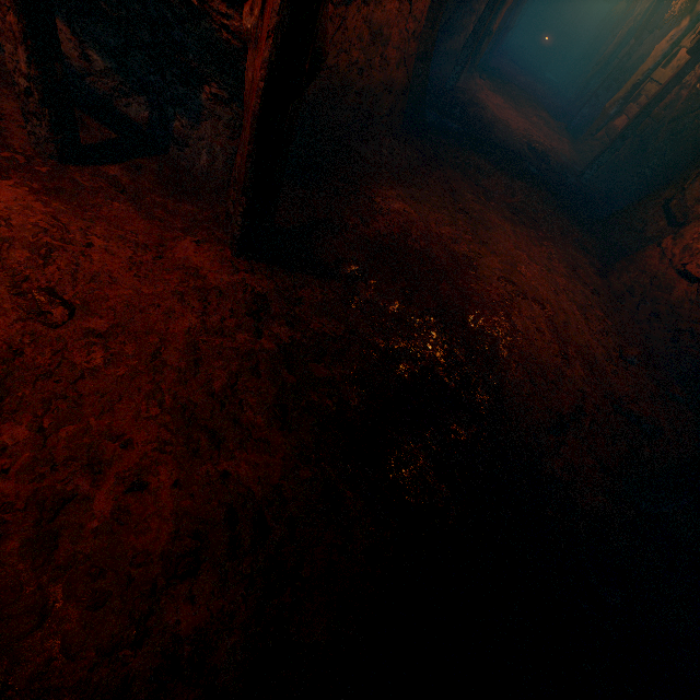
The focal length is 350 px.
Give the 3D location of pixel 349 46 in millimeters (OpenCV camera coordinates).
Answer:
(-6, -3369, 3885)

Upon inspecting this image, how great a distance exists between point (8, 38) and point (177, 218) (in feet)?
4.21

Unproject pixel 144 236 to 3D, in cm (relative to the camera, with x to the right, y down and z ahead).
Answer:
(-156, -86, 266)

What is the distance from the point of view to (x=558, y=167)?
8.77 metres

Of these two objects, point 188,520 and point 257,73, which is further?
point 257,73

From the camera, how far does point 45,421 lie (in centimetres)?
179

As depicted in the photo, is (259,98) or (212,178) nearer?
(259,98)

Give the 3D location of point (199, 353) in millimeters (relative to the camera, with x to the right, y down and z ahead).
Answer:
(-966, 25, 2248)

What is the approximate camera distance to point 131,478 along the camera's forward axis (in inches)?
68.7

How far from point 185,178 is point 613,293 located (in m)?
5.98

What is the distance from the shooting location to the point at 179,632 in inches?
53.8

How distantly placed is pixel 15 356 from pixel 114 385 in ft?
1.68

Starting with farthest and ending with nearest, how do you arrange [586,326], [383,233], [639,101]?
1. [639,101]
2. [586,326]
3. [383,233]

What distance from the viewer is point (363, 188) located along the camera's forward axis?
13.3 feet

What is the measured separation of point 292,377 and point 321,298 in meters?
0.87

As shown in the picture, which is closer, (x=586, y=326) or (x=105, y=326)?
(x=105, y=326)

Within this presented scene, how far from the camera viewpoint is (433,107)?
7.70 metres

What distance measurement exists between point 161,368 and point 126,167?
2.06 m

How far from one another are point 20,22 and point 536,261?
558 centimetres

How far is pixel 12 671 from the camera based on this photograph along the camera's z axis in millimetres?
1221

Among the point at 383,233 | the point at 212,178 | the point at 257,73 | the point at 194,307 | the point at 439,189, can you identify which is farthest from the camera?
the point at 439,189

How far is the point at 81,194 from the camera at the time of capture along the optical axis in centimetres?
259

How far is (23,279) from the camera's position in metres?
2.09
